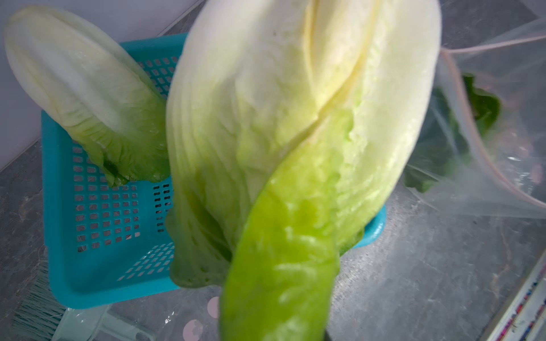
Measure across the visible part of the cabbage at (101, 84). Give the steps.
True span ≈ 9.3 cm
Edge pixels: (59, 123), (131, 58)
Span in the image = √((131 - 59)² + (123 - 58)²) = 97 px
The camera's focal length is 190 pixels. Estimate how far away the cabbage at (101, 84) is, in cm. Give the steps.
Depth = focal length × true span / span in the image = 190 × 9.3 / 97 = 18.2 cm
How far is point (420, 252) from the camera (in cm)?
31.6
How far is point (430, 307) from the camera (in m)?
0.306
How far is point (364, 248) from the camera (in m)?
0.312
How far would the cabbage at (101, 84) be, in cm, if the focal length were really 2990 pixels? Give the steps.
Depth = focal length × true span / span in the image = 2990 × 9.3 / 97 = 286.7 cm
